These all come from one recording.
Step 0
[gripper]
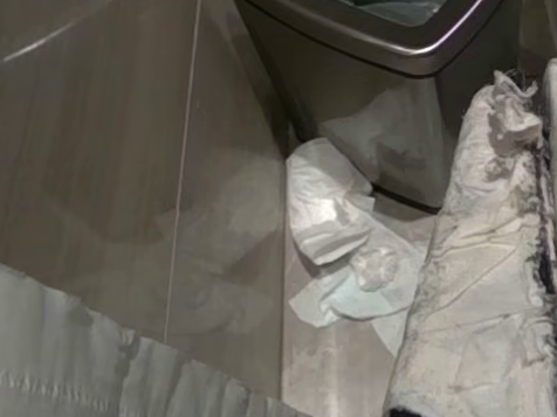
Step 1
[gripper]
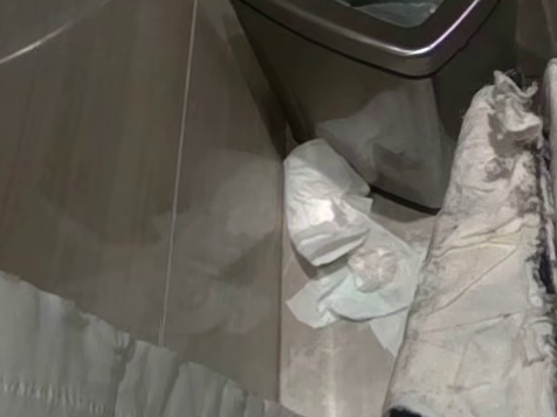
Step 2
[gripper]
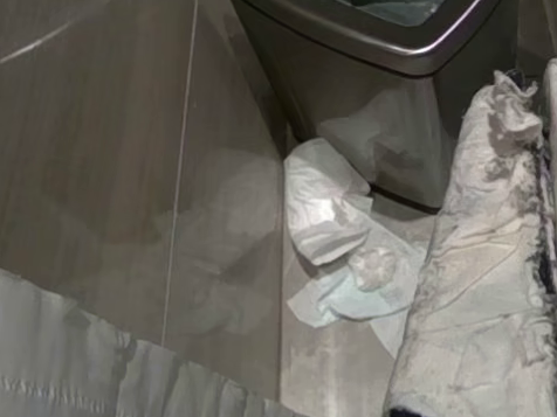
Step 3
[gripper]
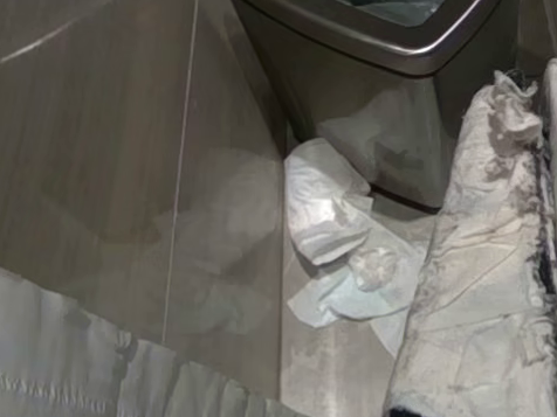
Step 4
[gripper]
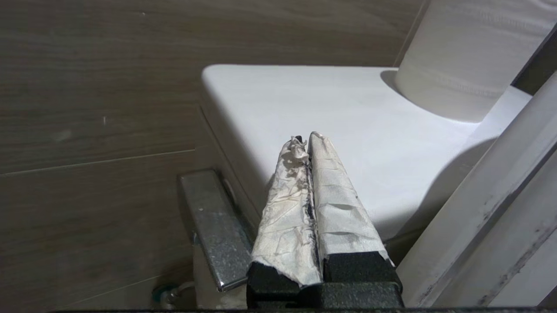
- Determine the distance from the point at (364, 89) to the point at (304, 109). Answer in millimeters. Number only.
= 81
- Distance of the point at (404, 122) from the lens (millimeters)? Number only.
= 222
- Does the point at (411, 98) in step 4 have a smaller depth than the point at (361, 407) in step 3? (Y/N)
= Y.
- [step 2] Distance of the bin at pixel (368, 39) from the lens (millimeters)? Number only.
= 602
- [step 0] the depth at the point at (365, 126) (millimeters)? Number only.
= 761
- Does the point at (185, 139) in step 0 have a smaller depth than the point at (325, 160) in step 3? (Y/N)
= Y.
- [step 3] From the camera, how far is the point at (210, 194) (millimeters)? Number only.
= 673
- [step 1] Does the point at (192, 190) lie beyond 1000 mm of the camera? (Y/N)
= N.
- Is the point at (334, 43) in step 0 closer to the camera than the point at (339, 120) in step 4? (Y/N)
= N.
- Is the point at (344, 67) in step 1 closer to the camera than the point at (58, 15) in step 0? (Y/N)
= N.
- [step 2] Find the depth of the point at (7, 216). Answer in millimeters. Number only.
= 395
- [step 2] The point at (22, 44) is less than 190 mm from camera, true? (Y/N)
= N.
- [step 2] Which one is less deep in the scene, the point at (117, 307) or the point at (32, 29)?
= point at (32, 29)
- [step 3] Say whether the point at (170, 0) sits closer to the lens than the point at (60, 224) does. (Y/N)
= N.
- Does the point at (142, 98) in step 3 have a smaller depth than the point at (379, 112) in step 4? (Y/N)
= N.
